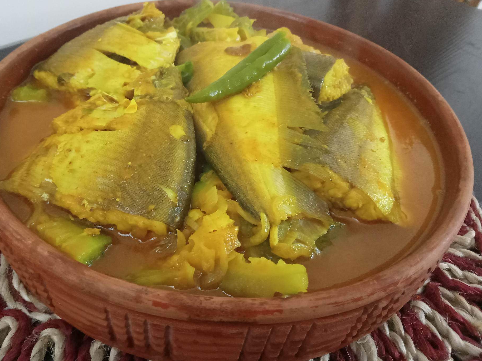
Please tell me the depth of the fish piece located at (262,143) as seen from the camera.
(A) 6.2 inches
(B) 11.8 inches
(C) 43.2 inches
(D) 22.6 inches
(B) 11.8 inches
Which of the point at (396,141) and the point at (50,200) is at the greater distance from the camera?
(A) the point at (50,200)
(B) the point at (396,141)
(B) the point at (396,141)
If I'm looking through this camera, how far away is the green chili pepper located at (245,70)?
(A) 4.0 inches
(B) 2.3 inches
(C) 7.1 inches
(D) 12.6 inches
(D) 12.6 inches
How far from the green chili pepper located at (245,70) is the fish piece located at (262,143)?
(A) 1.0 inches
(B) 1.9 inches
(B) 1.9 inches
